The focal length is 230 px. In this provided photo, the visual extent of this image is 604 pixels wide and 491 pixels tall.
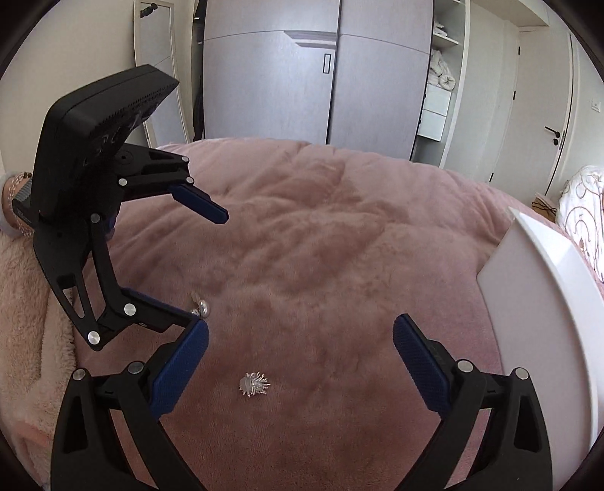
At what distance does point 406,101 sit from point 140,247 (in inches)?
62.57

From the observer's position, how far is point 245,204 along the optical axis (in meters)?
0.269

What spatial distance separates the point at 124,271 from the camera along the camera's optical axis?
0.592 ft

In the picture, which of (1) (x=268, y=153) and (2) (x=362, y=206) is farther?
(1) (x=268, y=153)

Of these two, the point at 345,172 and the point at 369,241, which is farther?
the point at 345,172

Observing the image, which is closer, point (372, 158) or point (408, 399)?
point (408, 399)

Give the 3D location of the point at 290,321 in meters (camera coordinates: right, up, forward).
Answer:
(-0.009, -0.055, 0.176)

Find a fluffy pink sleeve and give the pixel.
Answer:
[26, 321]

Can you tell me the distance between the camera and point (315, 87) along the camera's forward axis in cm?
118.4

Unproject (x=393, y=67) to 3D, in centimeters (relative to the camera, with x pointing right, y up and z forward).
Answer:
(57.1, 114.1, 102.0)

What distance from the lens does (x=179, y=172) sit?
173mm

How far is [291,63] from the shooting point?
1.089 meters

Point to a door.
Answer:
[558, 125]

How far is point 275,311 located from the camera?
0.182 metres

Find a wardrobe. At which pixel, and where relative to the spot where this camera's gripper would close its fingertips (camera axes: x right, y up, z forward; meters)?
(313, 76), offset (0.067, 1.116, 1.006)

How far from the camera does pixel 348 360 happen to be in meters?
0.154

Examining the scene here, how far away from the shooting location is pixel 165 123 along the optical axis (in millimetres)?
1074

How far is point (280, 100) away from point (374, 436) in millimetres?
1603

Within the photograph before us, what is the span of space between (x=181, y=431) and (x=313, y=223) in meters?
0.240

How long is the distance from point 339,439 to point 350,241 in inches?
7.45

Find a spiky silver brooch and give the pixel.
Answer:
[253,385]
